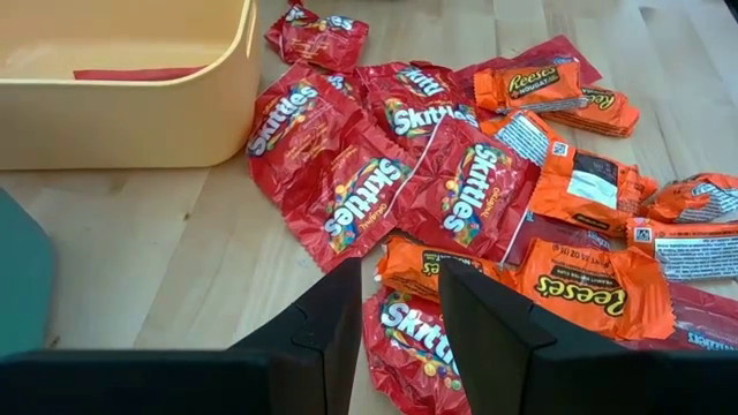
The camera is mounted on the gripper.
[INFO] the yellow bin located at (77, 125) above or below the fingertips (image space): Above.
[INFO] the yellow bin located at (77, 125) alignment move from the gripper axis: Left by 6.1 in, then up by 1.3 in.
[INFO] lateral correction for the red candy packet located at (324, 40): Left.
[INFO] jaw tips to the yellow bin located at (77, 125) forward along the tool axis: 3.5 in.
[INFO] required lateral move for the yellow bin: Left.
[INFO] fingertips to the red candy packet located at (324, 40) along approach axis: 8.5 in.
